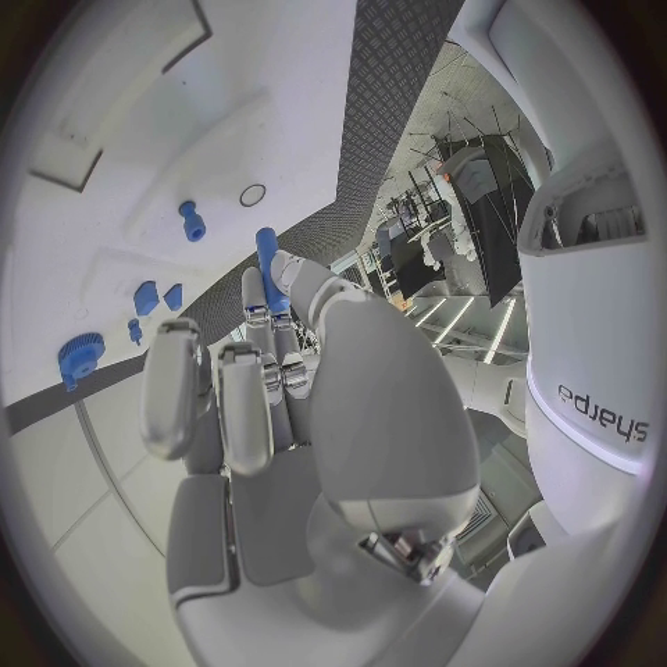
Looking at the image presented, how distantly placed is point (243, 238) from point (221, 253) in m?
0.028

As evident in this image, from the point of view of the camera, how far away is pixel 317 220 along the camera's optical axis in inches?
10.10

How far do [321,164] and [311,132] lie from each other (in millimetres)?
40

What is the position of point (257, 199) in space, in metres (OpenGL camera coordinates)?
(-0.057, 0.089, -0.135)

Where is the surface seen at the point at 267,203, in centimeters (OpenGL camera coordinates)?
(-5.3, 9.4, -15.0)

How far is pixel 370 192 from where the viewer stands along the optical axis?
253 millimetres

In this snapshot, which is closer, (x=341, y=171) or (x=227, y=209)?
(x=227, y=209)

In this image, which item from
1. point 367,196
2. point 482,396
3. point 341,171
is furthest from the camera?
point 482,396

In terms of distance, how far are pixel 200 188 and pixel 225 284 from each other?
7.61 inches

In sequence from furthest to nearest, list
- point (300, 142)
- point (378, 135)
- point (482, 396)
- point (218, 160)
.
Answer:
point (482, 396), point (378, 135), point (300, 142), point (218, 160)

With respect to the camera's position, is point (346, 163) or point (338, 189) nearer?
point (346, 163)

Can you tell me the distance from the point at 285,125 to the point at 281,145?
0.044ft

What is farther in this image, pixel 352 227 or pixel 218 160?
pixel 352 227

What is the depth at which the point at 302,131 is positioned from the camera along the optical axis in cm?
9.9

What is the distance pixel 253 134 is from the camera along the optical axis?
3.19 inches

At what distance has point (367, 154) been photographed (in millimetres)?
164

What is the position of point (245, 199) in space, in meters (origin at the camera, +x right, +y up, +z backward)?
(-0.064, 0.084, -0.125)

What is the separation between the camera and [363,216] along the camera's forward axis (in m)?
0.347

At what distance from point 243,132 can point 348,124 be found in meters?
0.087

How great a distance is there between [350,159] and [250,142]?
0.116 meters

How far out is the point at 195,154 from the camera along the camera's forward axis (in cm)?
6.7

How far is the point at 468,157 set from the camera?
102.1 cm

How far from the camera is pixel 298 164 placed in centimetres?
12.8
